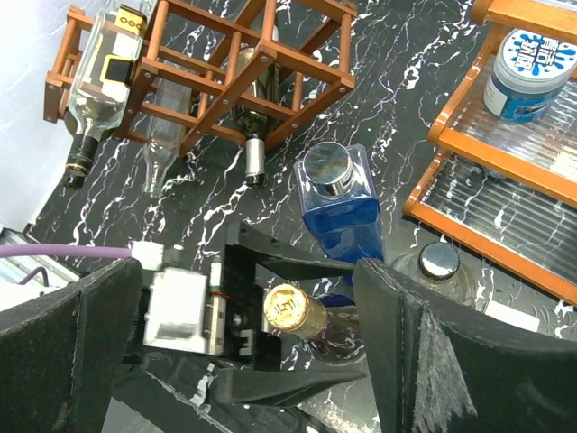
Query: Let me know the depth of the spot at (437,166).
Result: 0.533m.
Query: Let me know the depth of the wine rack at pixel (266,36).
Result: 0.438m.
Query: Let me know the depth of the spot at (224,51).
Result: 0.602m.
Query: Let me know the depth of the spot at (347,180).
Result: 0.281m.
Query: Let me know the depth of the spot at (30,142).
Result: 0.732m.
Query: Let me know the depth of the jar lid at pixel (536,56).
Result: 0.354m.
